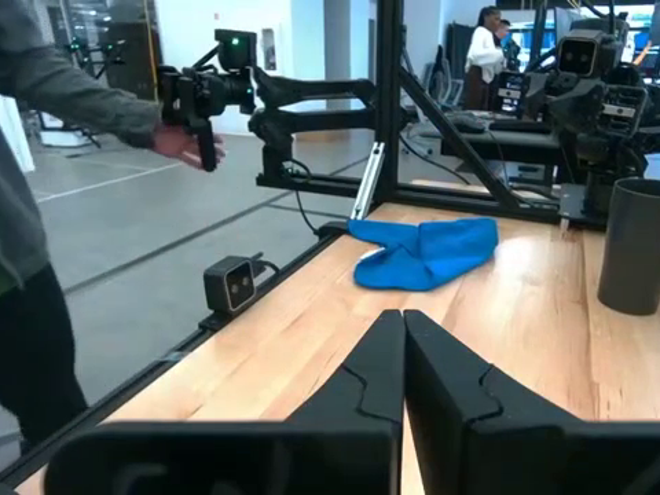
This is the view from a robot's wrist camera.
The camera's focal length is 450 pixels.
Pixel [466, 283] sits 52.0 cm from the camera.
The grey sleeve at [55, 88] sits 64.1 cm from the camera.
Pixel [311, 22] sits 495.1 cm from the camera.
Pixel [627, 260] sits 43.6 cm from the camera.
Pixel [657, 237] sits 41.4 cm from the camera.
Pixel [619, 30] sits 56.4 cm from the camera.
